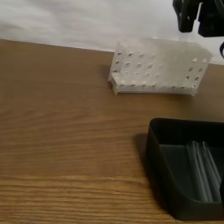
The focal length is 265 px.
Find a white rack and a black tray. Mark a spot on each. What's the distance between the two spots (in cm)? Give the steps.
White rack: pixel (157, 67), depth ≈ 49.4 cm
Black tray: pixel (161, 155), depth ≈ 32.2 cm
Offset across the image ≈ 12.4 cm
Depth offset = 49.4 - 32.2 = 17.2 cm
Straight-line distance = sqrt(offset across the image^2 + depth offset^2) = sqrt(12.4^2 + 17.2^2) = 21.2 cm
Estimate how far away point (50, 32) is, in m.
0.614
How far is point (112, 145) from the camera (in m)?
0.377
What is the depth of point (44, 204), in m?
0.282
